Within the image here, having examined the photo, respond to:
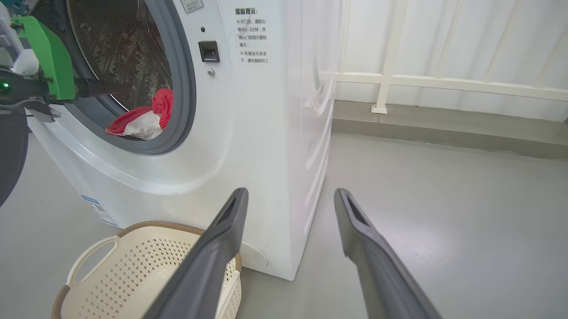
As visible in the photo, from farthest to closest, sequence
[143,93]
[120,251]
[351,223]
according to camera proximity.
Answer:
[143,93] > [120,251] > [351,223]

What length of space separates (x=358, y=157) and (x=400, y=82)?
1.280 ft

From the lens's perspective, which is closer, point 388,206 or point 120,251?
point 120,251

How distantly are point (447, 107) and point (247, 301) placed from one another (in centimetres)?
117.8

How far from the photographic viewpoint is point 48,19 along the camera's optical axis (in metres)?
0.320

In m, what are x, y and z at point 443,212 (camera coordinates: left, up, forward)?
(-0.461, -0.156, 0.598)

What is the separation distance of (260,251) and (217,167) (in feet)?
0.644

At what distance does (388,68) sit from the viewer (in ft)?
2.946

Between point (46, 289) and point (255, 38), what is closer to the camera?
point (255, 38)

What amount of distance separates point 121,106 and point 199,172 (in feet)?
0.845

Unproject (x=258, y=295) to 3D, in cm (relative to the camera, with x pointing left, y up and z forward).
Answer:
(4.8, -28.9, 44.6)

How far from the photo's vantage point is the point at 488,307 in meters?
0.395

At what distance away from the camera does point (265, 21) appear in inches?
7.29

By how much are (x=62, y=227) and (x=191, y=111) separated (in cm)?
69.3

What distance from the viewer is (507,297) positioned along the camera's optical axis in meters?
0.405

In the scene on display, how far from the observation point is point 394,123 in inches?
37.33

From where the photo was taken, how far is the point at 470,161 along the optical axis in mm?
784

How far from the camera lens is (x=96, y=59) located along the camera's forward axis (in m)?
0.426

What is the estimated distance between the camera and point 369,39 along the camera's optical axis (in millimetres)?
895

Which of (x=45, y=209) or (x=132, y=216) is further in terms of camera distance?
(x=45, y=209)

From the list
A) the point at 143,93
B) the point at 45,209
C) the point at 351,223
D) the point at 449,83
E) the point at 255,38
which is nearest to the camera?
the point at 351,223

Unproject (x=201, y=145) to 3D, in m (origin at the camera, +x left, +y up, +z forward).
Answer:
(0.120, 0.018, 0.324)

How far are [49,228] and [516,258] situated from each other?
1275mm
